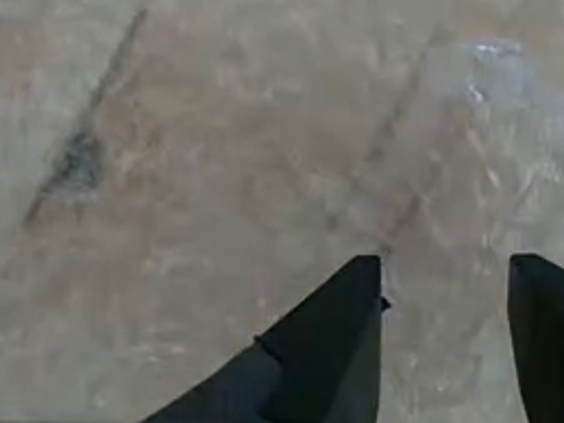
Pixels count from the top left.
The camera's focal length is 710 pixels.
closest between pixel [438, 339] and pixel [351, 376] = pixel [351, 376]
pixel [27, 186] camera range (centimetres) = 12.1
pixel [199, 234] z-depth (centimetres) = 12.4
